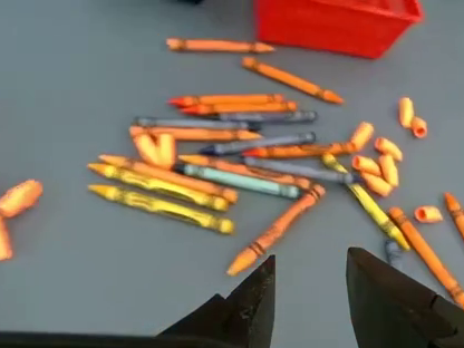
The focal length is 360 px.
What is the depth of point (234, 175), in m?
0.248
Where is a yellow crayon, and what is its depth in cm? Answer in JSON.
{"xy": [153, 205], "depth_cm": 22.4}
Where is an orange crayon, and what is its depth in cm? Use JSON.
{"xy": [248, 257], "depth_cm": 22.3}
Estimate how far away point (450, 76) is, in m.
0.378
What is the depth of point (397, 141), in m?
0.311
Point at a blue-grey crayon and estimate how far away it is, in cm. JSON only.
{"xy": [230, 148], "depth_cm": 26.2}
